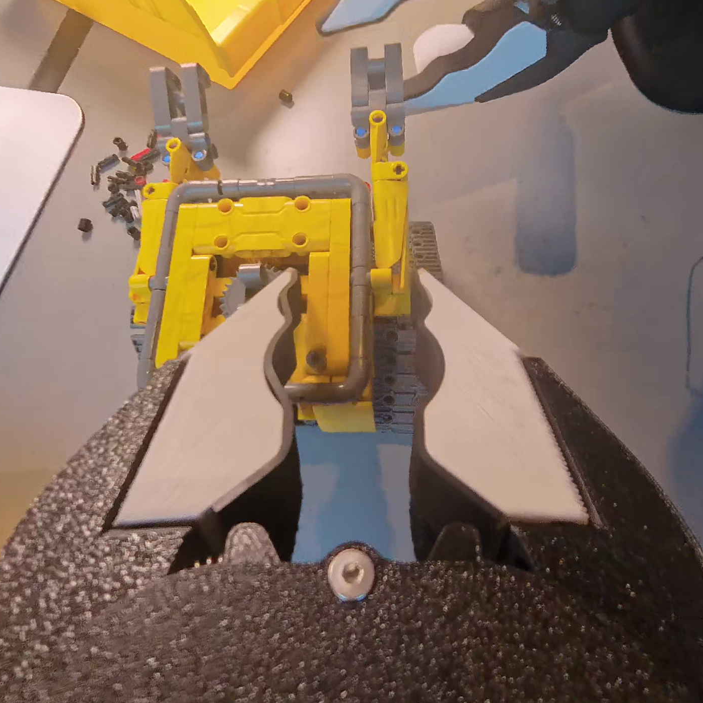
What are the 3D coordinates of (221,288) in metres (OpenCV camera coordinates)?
(-0.051, -0.027, 0.160)

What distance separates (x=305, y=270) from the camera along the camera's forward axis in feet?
0.530

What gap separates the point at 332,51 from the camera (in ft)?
1.046

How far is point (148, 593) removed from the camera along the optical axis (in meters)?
0.055

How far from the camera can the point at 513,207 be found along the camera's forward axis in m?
0.275

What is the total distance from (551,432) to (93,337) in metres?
0.303

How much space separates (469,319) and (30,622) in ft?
0.323

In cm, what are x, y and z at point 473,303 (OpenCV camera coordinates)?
(8.2, -3.5, 26.5)

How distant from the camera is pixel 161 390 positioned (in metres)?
0.088

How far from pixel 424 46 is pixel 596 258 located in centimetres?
17.3

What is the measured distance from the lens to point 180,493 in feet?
0.227

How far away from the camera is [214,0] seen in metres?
0.340

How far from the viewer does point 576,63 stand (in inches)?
11.53

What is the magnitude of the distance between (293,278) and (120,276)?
229 mm

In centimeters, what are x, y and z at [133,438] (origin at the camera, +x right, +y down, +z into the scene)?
(-4.0, 1.5, 7.8)

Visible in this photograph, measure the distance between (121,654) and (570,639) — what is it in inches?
1.99

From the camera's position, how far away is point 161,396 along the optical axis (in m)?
0.086
